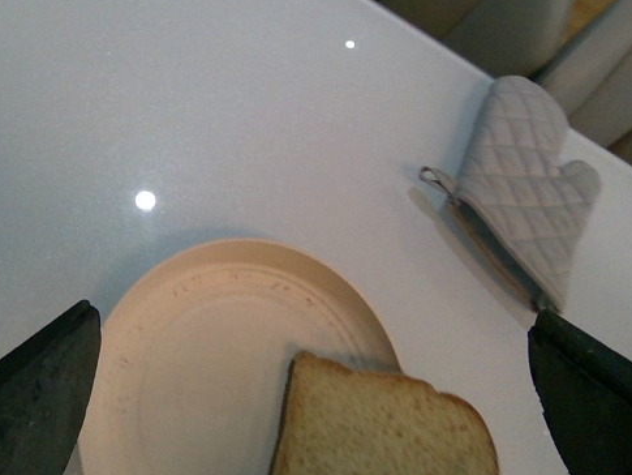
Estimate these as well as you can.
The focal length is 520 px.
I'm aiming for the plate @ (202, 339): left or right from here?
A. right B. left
B. left
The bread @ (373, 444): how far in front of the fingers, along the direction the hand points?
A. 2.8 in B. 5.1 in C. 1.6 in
B. 5.1 in
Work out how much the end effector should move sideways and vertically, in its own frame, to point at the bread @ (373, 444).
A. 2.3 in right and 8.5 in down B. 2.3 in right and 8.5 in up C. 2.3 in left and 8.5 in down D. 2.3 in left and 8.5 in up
A. 2.3 in right and 8.5 in down
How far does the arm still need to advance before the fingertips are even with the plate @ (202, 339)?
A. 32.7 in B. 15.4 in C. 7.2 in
C. 7.2 in
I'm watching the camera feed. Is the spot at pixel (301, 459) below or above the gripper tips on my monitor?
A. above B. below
B. below
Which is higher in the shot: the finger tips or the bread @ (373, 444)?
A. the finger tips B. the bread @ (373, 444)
A. the finger tips
